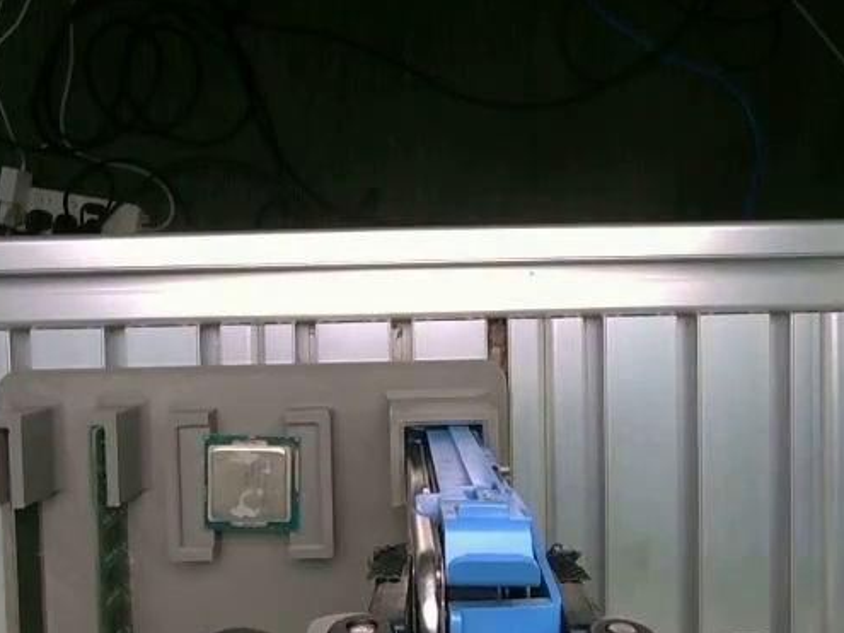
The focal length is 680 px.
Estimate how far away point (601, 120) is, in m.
1.07
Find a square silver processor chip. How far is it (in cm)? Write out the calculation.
Pixel: (249, 471)
Edges: (251, 437), (251, 528)
Size in the image = 528 − 437 = 91 px
Physical size ≈ 3.5 cm
Depth = focal length × physical size ÷ size in the image = 680 × 3.5 ÷ 91 = 26.2 cm
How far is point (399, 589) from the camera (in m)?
0.13
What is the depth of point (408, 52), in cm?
105.7
